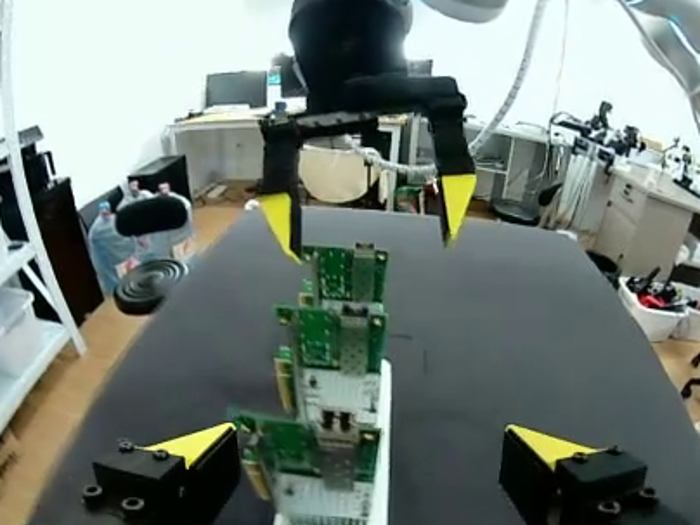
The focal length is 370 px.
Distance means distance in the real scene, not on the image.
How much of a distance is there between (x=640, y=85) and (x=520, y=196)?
162.9cm

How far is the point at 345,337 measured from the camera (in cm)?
20.2

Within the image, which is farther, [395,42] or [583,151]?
[583,151]

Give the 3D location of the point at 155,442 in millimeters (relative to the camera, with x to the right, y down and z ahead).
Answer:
(-181, 158, 268)

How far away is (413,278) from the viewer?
1.698 ft

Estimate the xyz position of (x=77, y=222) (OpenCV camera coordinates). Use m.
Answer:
(-1.361, -0.234, 1.442)

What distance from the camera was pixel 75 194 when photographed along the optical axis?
174.4 centimetres

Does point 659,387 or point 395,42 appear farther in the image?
point 659,387

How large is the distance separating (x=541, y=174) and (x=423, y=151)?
905 mm

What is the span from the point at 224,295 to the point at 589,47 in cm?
331.3

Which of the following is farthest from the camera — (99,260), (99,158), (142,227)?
(99,158)

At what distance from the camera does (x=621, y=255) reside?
1.598 metres

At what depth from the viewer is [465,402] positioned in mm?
322

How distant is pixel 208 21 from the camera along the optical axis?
8.571 feet

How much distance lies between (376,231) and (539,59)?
2808mm

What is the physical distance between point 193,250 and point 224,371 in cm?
182.6

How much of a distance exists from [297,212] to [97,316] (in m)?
1.919

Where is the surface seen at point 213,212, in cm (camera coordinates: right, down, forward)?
(-106.7, -40.8, 271.8)

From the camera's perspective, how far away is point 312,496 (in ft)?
0.522

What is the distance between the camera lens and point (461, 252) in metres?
0.593

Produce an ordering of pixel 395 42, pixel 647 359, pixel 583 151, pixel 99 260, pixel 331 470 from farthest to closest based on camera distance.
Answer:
1. pixel 583 151
2. pixel 99 260
3. pixel 647 359
4. pixel 395 42
5. pixel 331 470

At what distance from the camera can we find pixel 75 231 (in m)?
1.442

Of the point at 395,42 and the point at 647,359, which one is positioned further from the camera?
the point at 647,359
